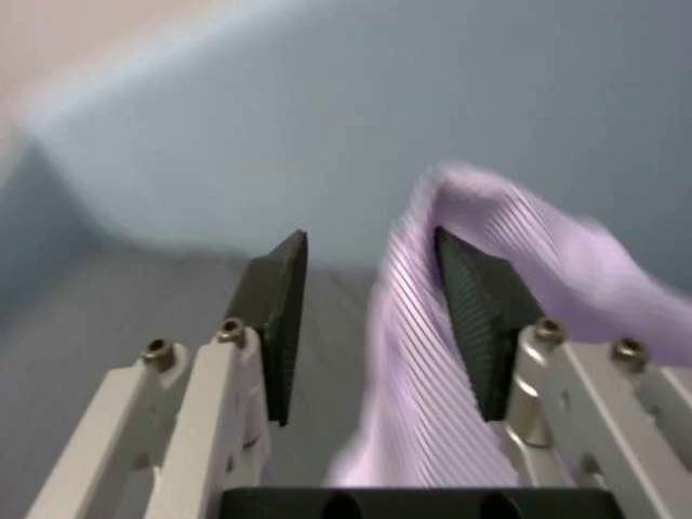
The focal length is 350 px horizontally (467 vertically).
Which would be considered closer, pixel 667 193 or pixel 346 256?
pixel 667 193

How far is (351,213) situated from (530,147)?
0.922 feet

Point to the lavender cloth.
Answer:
(416,358)

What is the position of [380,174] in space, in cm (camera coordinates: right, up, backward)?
(5.6, 9.9, -53.3)

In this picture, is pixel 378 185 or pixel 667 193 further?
pixel 378 185

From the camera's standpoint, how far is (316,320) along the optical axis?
1.957 ft

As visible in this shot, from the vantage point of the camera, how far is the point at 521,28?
35.9cm

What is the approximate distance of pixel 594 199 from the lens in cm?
39.6

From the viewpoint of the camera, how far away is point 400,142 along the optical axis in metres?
0.490

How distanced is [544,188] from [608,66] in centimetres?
11.3

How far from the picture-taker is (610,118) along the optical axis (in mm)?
358

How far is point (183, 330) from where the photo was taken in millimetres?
696

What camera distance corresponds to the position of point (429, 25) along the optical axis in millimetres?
406

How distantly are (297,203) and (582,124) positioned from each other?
0.440 m

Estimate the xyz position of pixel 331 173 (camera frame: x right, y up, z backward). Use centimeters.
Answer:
(-1.9, 10.9, -58.1)

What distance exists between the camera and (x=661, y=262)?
0.391 metres

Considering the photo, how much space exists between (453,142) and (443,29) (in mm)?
102
